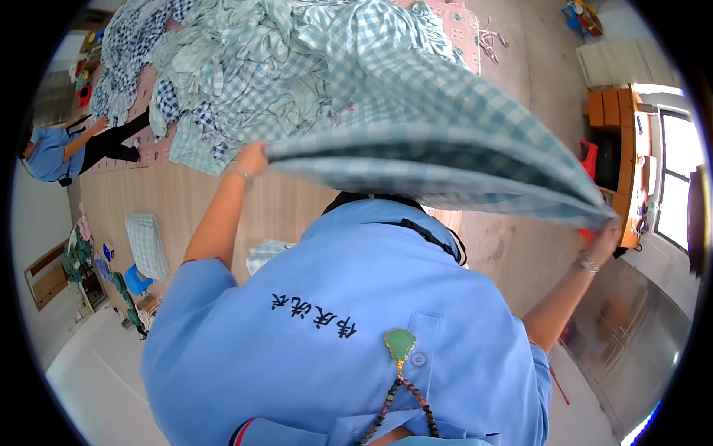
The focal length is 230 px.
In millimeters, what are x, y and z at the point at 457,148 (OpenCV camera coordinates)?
(224, -170, 465)

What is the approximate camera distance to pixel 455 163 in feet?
1.669

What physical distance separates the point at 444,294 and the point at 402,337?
62mm

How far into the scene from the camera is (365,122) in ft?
2.841

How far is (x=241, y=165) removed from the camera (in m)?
0.399

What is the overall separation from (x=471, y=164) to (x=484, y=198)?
0.146 m

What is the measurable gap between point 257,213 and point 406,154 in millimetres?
1129

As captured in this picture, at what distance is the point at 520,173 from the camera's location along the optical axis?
386 mm

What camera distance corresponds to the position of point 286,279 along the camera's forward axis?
17.5cm

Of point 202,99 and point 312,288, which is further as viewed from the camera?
point 202,99

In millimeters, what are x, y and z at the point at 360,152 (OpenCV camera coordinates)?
(4, -186, 578)

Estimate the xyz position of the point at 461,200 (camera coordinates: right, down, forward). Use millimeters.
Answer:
(322, -71, 665)

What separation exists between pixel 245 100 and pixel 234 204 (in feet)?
3.373

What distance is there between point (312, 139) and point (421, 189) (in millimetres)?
287

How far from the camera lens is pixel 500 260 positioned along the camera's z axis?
166.6cm

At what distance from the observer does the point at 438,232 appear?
384 millimetres

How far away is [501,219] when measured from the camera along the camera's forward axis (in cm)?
157.9

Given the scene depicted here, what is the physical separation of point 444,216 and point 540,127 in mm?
971

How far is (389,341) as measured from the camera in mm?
158
